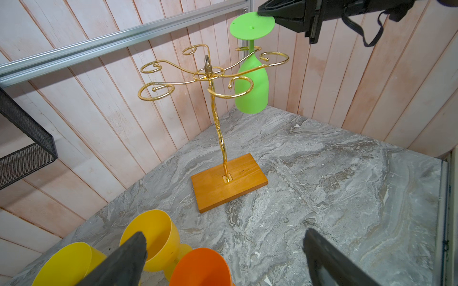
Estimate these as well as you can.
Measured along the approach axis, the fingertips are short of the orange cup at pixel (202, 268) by 9 centimeters.
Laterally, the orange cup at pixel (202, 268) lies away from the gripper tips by 3 centimeters left.
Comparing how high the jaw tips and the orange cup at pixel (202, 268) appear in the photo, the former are higher.
